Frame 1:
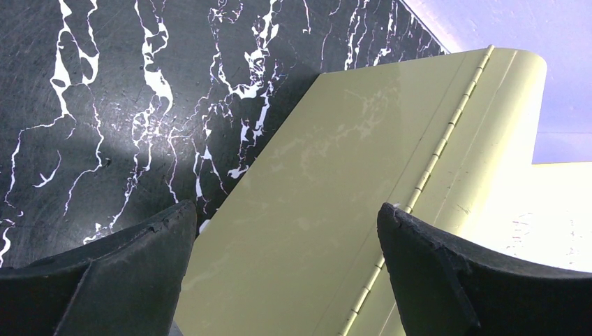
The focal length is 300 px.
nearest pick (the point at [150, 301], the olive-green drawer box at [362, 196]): the point at [150, 301]
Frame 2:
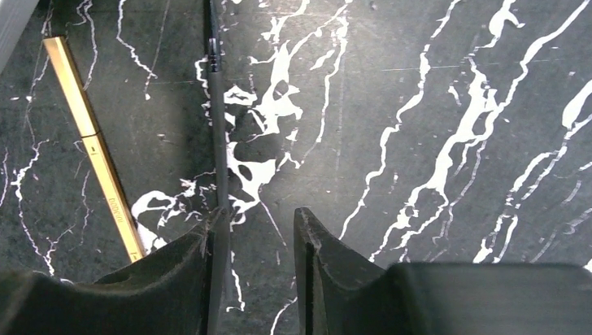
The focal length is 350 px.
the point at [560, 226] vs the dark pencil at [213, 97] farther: the point at [560, 226]
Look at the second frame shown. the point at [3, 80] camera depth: 0.136 m
